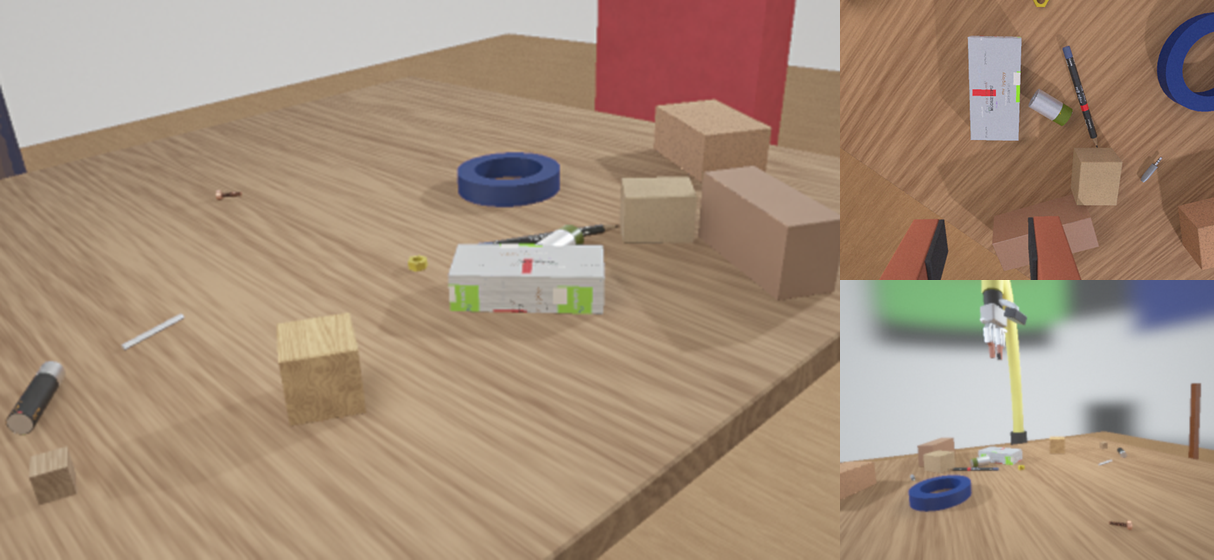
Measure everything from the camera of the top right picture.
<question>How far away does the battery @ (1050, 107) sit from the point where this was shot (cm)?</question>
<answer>Roughly 38.3 centimeters.</answer>
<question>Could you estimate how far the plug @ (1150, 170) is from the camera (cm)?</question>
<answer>Close to 44.1 centimeters.</answer>
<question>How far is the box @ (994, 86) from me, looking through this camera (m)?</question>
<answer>Somewhere near 0.362 meters.</answer>
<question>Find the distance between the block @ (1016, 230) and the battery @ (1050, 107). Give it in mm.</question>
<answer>It's about 170 millimeters.</answer>
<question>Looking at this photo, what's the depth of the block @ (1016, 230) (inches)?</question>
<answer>It's 16.5 inches away.</answer>
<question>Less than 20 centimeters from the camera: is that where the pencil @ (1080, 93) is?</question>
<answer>no</answer>
